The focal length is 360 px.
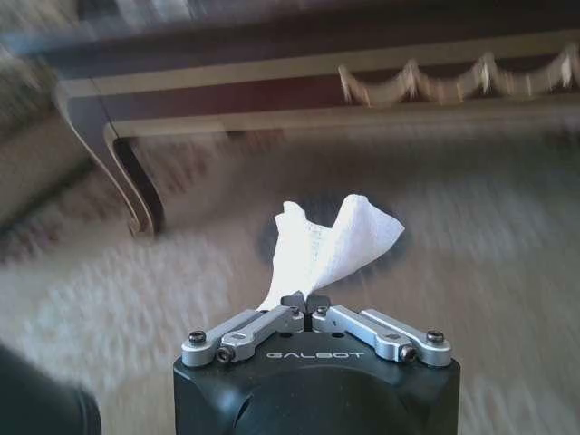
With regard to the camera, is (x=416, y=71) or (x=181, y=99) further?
(x=181, y=99)

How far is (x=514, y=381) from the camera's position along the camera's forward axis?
1.724 ft

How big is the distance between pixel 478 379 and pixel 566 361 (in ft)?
0.459

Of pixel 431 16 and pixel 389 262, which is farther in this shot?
pixel 389 262

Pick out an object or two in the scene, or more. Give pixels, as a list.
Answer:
- paper (323,239)

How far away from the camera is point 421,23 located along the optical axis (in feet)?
1.604

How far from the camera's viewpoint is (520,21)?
0.462m

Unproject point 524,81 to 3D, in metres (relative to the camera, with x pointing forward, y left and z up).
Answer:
(0.503, -0.343, 0.199)

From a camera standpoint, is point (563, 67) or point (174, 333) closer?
point (563, 67)

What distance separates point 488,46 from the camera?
489mm

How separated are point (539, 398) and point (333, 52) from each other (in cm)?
59.3

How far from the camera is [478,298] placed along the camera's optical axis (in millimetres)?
652

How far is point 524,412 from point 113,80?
88.0 centimetres

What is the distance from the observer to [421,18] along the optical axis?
48.5 centimetres

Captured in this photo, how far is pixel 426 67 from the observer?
0.526 meters

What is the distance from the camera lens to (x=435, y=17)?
48.0 cm

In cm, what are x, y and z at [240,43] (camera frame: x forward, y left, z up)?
(57.7, 7.3, 28.9)

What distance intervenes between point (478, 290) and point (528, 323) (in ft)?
0.307
